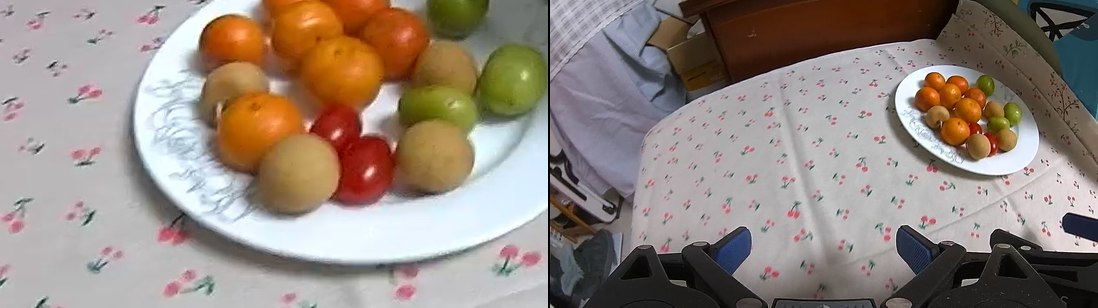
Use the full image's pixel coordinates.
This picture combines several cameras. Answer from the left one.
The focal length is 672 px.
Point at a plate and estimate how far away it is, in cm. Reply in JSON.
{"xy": [526, 195], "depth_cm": 23.9}
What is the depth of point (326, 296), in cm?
23.3
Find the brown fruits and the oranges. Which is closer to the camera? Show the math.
Brown fruits: at (298, 174), depth ≈ 22.9 cm
Oranges: at (342, 73), depth ≈ 26.4 cm
Depths: 22.9 < 26.4
Closer: brown fruits
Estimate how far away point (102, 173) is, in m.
0.28
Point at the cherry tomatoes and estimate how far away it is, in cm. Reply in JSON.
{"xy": [364, 169], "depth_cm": 24.1}
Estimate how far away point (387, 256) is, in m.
0.23
